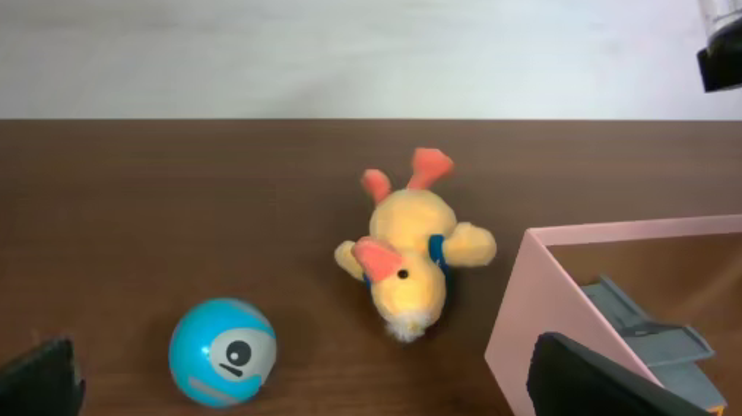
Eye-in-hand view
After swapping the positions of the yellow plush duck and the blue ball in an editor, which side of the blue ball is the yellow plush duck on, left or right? left
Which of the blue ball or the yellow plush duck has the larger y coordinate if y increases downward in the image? the blue ball
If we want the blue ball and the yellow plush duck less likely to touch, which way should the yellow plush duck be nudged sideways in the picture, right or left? right
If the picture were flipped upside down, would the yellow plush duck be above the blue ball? no
